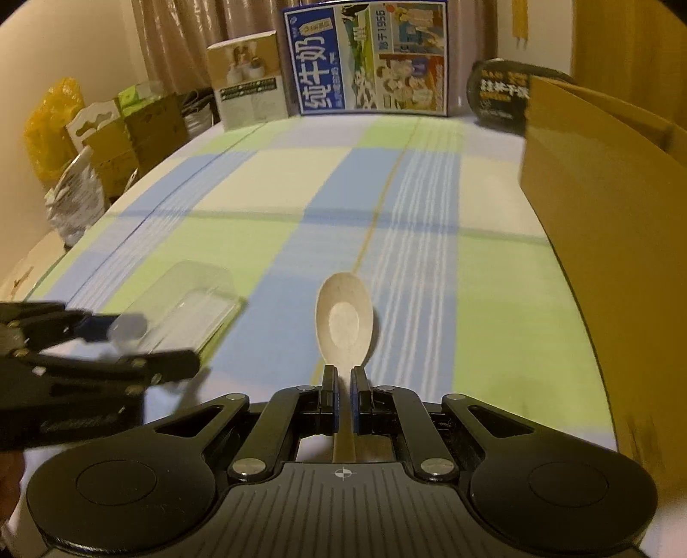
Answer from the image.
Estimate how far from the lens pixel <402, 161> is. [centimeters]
Approximately 36 centimeters
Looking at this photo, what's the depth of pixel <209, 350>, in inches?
Approximately 8 inches
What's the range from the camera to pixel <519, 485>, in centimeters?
Approximately 5 centimeters
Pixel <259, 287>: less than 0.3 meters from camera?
Yes
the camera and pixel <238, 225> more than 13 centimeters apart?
Yes
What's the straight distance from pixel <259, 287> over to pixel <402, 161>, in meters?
Approximately 0.24 meters
